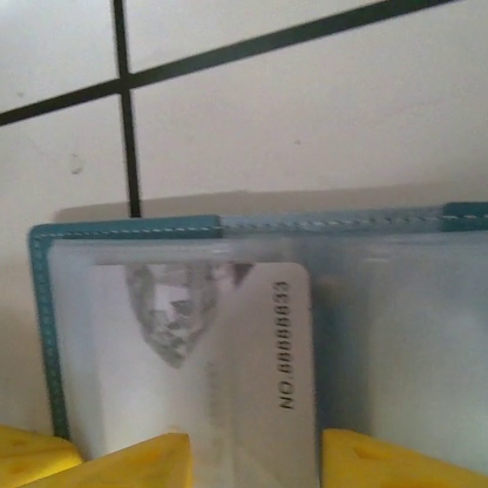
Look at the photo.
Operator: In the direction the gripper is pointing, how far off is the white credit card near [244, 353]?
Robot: 10 mm
